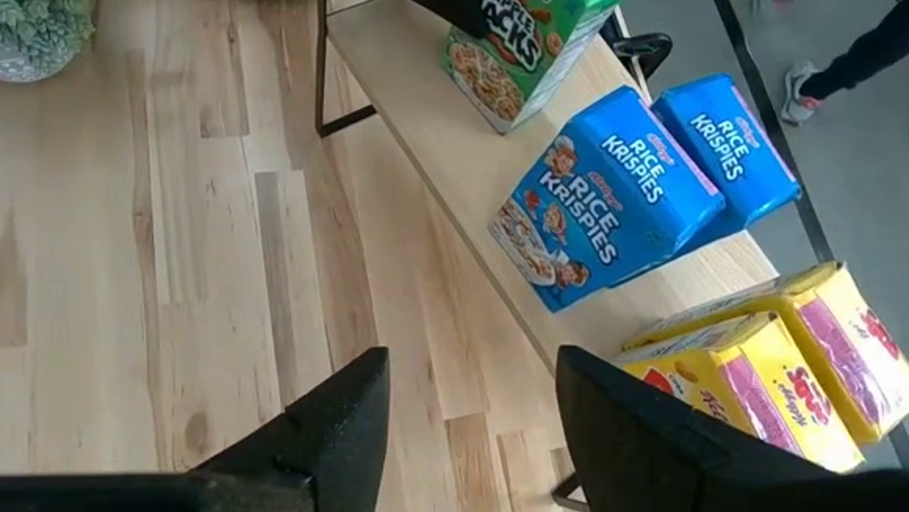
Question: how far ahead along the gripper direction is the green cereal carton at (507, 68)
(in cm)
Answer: I'd say 24.4 centimeters.

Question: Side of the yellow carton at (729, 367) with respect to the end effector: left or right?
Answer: I'm going with right.

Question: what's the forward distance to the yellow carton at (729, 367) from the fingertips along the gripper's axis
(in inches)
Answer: 3.3 inches in the pointing direction.

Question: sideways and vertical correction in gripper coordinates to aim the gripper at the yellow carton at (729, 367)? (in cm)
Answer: The alignment correction needed for the yellow carton at (729, 367) in the tool frame is 11.0 centimeters to the right and 5.0 centimeters down.

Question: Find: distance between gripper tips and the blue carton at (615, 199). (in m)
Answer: I'd put it at 0.150 meters.

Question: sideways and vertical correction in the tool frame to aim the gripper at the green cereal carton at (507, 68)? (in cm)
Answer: Move 3.5 centimeters to the right and 6.8 centimeters up.

